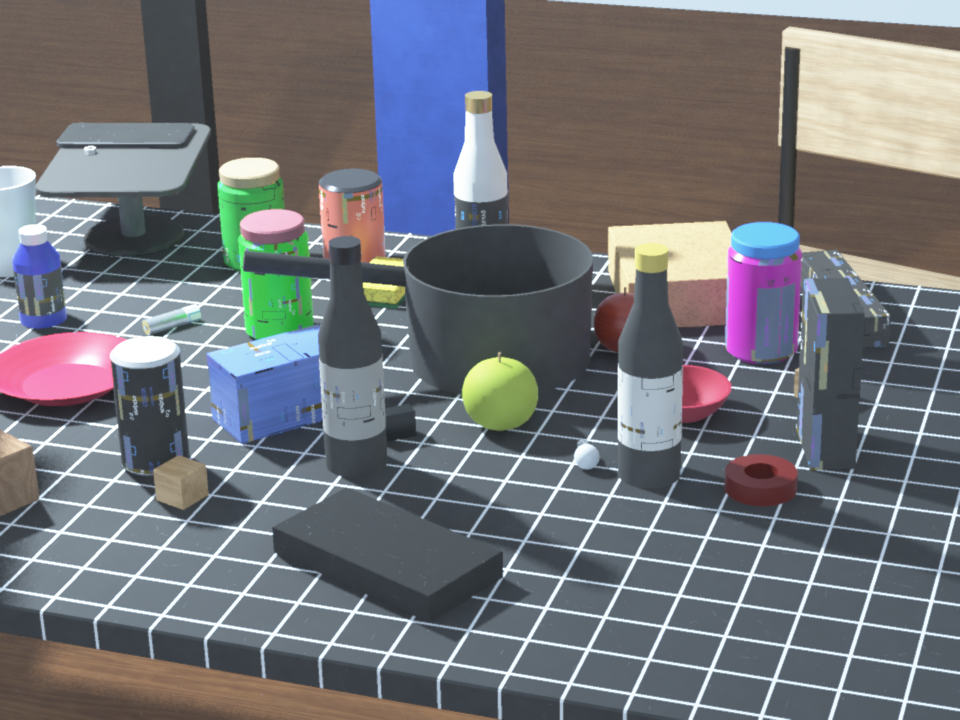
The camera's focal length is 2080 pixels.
depth check: pixel (137, 415) vs the battery at pixel (171, 319), which is farther
Reply in plain English.

As for pixel (137, 415) and the battery at pixel (171, 319), the farther away is the battery at pixel (171, 319).

Compute the depth of the jar at pixel (763, 293) in camera coordinates. Reply in plain English.

From the lens, the jar at pixel (763, 293) is about 2.17 m away.

Are the camera and the box at pixel (830, 373) separated by more than 4 m?

no

What is the direct line distance between the jar at pixel (763, 293) and the battery at pixel (171, 319)? Reply in plain English.

The 3D distance between the jar at pixel (763, 293) and the battery at pixel (171, 319) comes to 0.66 m.

Measure the straight-line distance from pixel (137, 415) to pixel (435, 299). Reply in plain English.

Measured in 3D, the distance from pixel (137, 415) to pixel (435, 299) is 0.34 m.

